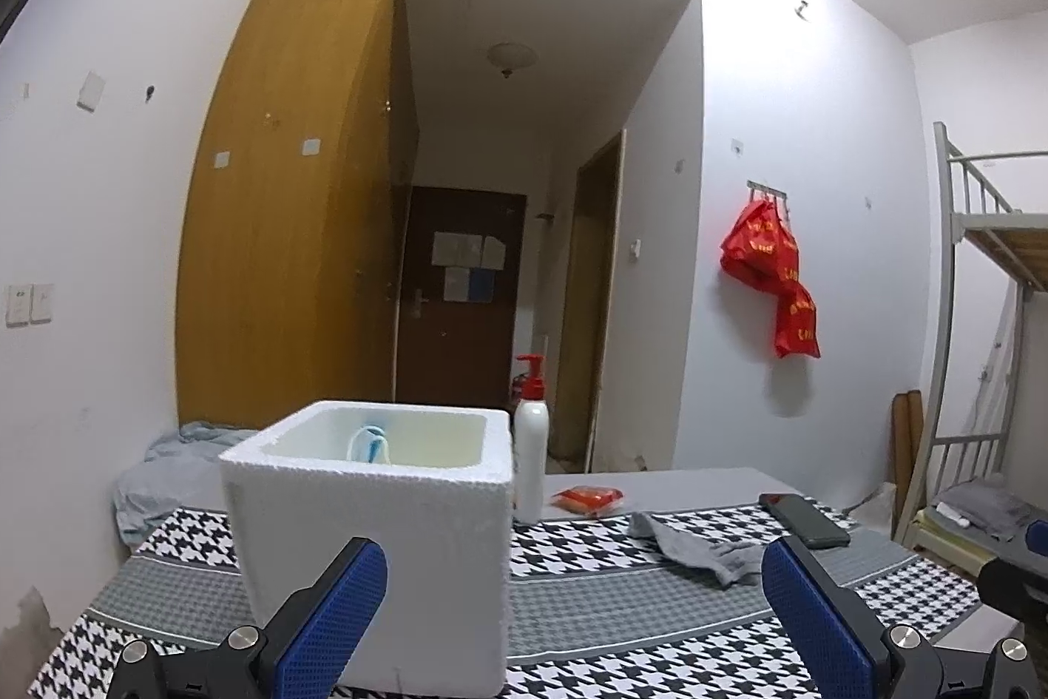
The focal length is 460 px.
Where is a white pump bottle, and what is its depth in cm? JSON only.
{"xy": [531, 446], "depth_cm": 51.7}
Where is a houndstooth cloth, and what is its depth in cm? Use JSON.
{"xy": [607, 698], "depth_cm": 26.9}
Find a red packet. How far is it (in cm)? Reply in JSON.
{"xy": [590, 499], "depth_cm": 57.6}
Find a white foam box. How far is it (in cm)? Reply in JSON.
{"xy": [440, 570], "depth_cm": 23.0}
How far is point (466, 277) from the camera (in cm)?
382.8
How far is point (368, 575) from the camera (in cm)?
9.8
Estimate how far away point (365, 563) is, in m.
0.10
